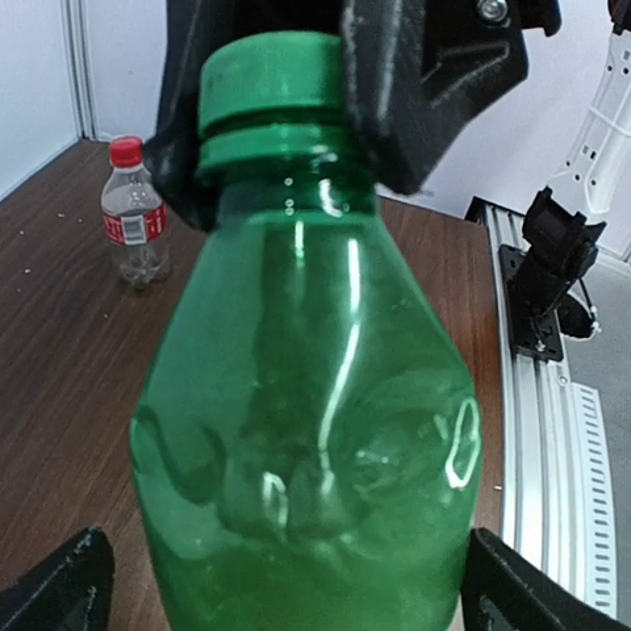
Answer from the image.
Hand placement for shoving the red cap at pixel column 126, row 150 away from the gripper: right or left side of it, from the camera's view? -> Right
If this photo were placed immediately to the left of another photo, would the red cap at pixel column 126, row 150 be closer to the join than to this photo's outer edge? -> No
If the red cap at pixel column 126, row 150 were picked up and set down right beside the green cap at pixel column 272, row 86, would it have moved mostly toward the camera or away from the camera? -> Toward the camera
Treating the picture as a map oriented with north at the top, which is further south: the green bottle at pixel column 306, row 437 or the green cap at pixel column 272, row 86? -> The green bottle
